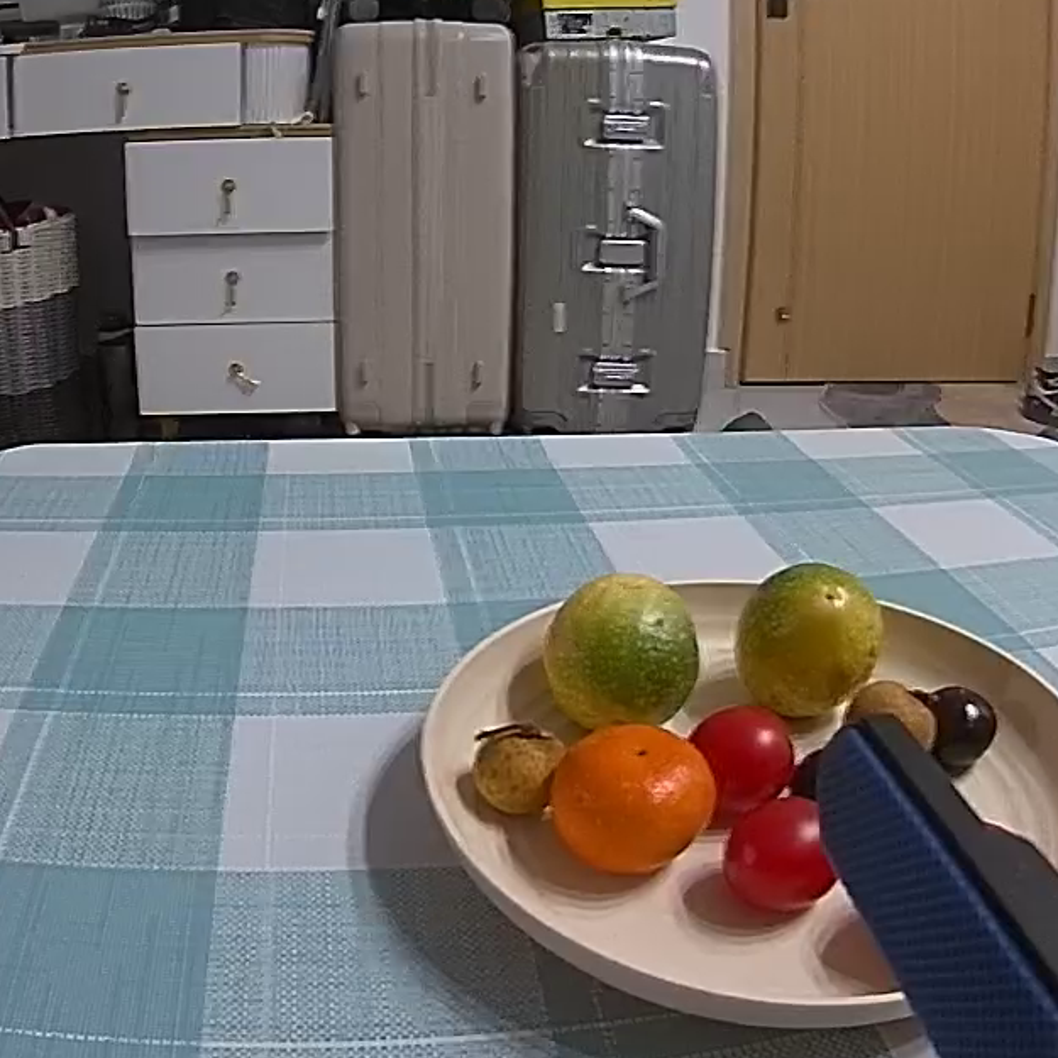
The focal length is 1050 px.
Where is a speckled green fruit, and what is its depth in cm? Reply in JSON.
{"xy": [625, 662], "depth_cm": 32.5}
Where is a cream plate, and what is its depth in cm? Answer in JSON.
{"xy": [671, 936], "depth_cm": 25.6}
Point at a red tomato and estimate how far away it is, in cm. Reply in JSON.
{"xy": [774, 860], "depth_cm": 24.9}
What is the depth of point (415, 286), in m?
1.937
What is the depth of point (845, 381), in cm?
261.7
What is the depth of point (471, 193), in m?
1.894
